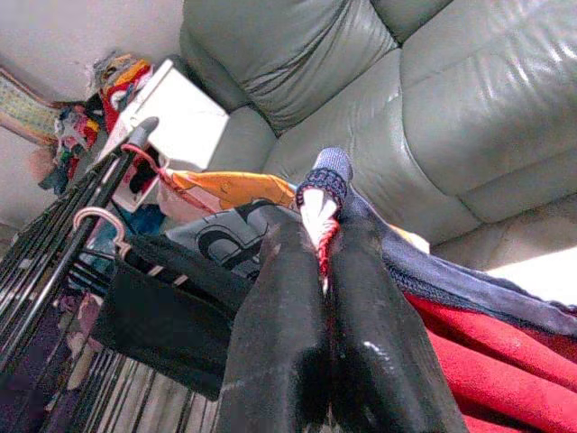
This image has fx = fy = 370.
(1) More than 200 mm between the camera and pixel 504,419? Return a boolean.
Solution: False
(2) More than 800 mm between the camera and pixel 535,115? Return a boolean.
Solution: False
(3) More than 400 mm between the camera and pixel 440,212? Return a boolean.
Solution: True
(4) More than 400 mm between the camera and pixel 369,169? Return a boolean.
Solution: True
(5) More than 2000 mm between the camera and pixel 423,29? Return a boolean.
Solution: False
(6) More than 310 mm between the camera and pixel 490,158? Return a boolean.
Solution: True
